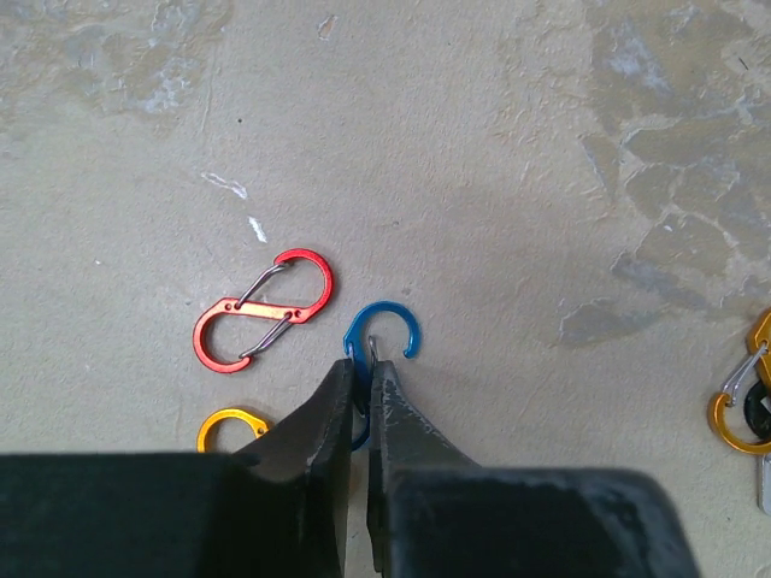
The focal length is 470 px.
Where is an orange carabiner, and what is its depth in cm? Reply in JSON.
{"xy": [287, 316], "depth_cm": 14.7}
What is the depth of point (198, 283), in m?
0.155
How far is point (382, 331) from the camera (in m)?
0.153
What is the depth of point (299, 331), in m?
0.154
